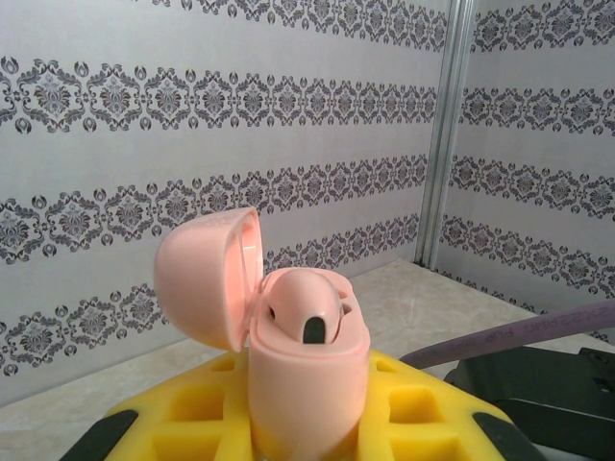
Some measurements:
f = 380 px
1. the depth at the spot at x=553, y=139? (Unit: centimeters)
Approximately 65.6cm.
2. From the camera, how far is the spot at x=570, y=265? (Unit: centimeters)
I'd say 67.3cm.
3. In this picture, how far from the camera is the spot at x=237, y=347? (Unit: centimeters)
Roughly 6.9cm from the viewpoint.
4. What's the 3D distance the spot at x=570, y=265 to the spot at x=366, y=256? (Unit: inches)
The distance is about 14.4in.
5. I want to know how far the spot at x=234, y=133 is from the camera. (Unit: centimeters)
Around 52.1cm.
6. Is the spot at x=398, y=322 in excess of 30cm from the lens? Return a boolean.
true
